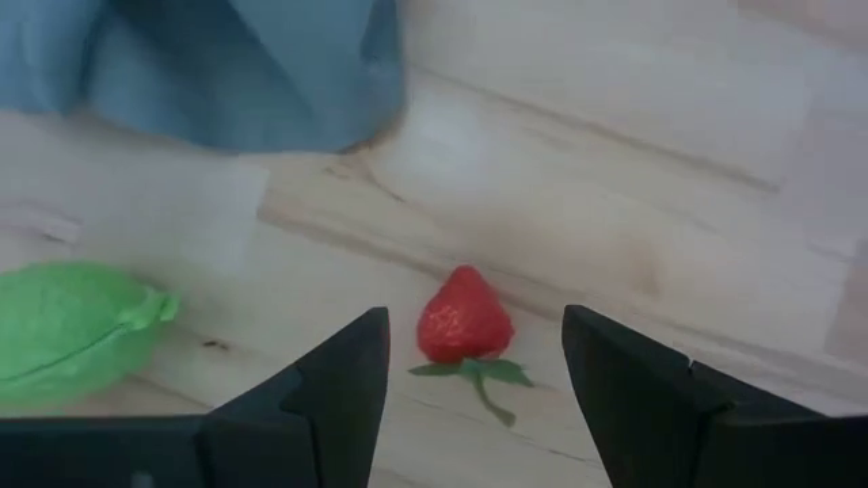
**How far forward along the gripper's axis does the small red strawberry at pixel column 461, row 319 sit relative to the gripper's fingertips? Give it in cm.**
2.8

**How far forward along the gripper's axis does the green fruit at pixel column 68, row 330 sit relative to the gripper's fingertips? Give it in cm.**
2.1

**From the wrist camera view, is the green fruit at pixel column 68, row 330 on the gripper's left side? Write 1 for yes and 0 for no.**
1

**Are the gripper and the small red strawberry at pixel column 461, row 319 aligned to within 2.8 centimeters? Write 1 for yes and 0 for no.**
1

